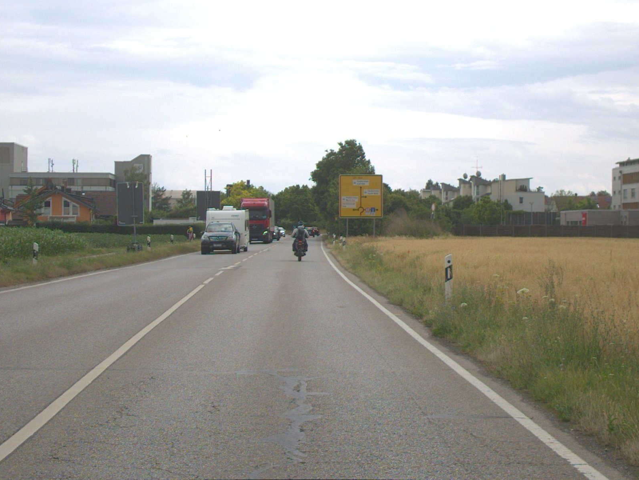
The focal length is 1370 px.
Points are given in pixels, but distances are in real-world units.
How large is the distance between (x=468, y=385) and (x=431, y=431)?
123 inches

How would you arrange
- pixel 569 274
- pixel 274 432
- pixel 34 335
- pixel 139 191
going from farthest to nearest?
pixel 139 191 > pixel 569 274 > pixel 34 335 > pixel 274 432

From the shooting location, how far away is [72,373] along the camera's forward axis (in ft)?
45.0

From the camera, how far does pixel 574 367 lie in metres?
13.6

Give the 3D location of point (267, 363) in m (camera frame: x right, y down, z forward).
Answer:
(-0.58, 1.36, 15.11)

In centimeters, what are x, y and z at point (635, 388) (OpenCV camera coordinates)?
(261, 122, 1138)

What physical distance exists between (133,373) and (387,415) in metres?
3.49

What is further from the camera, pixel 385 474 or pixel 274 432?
pixel 274 432

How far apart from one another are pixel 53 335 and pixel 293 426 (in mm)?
8371

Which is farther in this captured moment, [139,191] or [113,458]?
[139,191]

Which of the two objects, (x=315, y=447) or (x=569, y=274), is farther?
(x=569, y=274)

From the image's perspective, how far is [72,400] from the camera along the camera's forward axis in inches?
459

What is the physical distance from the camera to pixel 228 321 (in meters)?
21.3

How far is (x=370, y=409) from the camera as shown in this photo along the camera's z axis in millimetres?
11522

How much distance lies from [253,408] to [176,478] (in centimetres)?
318

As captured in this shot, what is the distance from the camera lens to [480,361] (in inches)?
632

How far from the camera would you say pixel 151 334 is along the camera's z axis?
1835 cm

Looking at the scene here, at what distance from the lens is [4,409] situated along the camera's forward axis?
36.4ft

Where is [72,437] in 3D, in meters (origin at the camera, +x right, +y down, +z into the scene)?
(-1.76, 1.40, 9.75)

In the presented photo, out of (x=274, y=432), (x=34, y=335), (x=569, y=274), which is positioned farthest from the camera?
(x=569, y=274)

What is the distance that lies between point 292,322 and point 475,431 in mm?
11046

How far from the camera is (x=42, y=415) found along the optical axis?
10.8 metres

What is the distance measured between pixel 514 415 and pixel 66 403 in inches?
147
